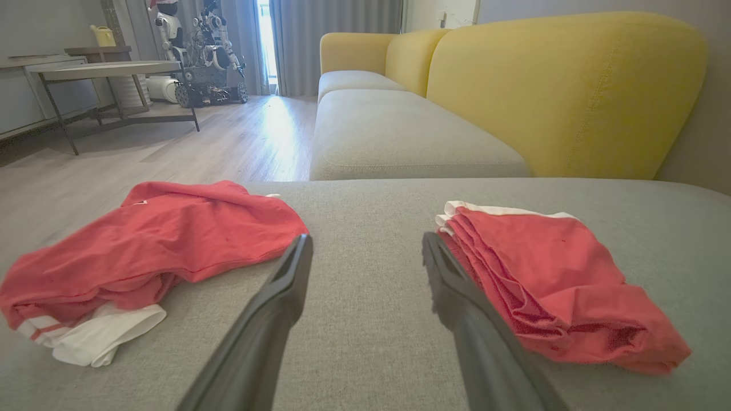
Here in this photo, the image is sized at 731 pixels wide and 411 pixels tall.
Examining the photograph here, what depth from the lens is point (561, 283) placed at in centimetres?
21.2

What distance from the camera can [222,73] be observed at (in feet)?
9.540

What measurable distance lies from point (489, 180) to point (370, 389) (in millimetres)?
409

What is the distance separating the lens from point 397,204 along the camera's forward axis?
39.7cm

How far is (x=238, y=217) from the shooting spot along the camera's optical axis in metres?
0.298

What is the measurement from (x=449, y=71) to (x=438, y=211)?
1.174m

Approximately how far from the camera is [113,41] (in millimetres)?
2235

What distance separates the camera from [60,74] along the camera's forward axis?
1389mm

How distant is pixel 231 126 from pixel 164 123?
1.803 ft

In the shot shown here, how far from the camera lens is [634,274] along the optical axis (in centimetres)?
27.7

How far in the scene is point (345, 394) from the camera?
187 millimetres

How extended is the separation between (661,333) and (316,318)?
0.246 metres

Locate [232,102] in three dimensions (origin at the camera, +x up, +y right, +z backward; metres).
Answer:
(1.251, -1.432, -3.004)

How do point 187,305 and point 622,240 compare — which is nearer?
point 187,305

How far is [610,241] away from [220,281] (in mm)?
437

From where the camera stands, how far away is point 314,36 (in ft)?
10.680

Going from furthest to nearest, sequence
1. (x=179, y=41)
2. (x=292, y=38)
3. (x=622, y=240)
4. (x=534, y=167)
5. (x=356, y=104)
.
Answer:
(x=292, y=38) > (x=179, y=41) > (x=356, y=104) > (x=534, y=167) > (x=622, y=240)

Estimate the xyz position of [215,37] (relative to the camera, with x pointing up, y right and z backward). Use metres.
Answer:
(1.850, -1.532, -2.794)

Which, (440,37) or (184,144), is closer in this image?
(440,37)

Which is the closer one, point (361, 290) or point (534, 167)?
point (361, 290)

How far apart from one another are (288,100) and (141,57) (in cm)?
167.3

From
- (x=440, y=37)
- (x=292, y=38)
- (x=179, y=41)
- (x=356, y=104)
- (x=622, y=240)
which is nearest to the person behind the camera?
(x=622, y=240)

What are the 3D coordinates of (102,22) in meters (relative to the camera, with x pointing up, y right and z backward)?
(1.797, -2.411, -2.404)
